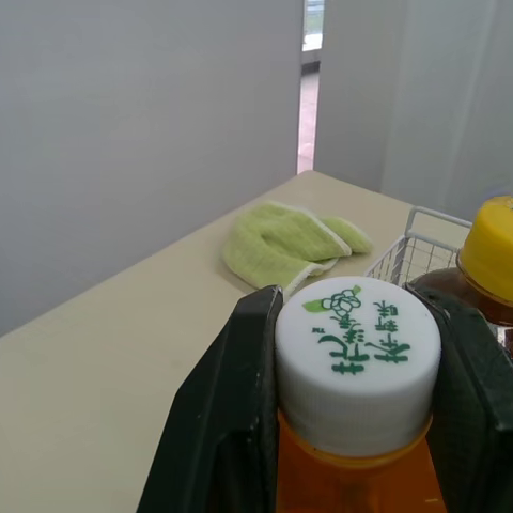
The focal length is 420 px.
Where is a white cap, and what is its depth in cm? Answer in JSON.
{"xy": [359, 341], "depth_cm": 7.4}
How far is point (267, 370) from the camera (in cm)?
6.9
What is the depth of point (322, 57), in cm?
99.4
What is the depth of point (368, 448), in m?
0.072
